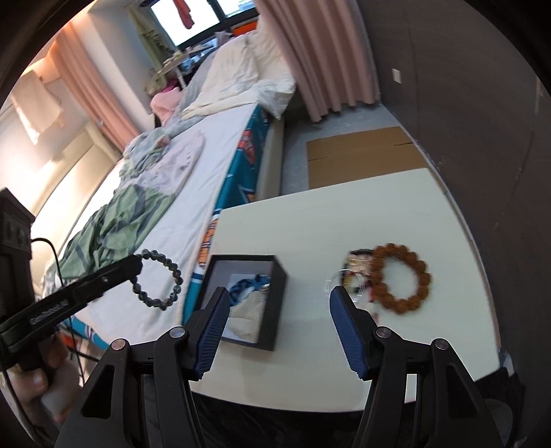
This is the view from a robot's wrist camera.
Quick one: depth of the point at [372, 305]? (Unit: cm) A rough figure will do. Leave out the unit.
24

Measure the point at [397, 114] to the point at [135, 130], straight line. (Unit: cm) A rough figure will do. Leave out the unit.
239

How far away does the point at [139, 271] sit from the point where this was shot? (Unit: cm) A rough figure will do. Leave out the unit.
16

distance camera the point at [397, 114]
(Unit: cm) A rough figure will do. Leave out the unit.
114

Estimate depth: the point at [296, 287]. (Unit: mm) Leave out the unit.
296

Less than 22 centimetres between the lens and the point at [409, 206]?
No

